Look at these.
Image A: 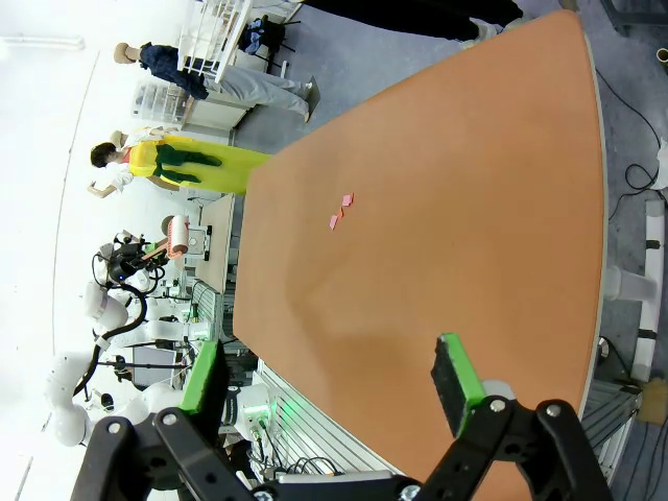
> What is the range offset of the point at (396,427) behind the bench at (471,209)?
approx. 71 millimetres
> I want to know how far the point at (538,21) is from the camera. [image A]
approx. 345 millimetres
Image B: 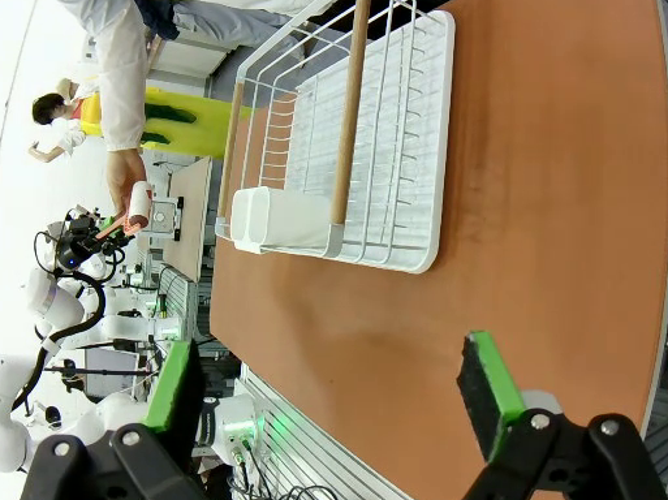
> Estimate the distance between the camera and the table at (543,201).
approx. 395 millimetres
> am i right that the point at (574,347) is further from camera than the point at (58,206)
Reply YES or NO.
NO
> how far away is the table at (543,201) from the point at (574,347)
approx. 133 millimetres
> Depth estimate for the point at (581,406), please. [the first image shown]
approx. 283 millimetres
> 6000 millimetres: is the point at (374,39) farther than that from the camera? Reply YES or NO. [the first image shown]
NO
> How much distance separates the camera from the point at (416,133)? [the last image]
approx. 556 millimetres
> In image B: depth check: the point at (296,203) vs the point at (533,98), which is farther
the point at (296,203)
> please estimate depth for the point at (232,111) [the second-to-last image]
approx. 4164 millimetres
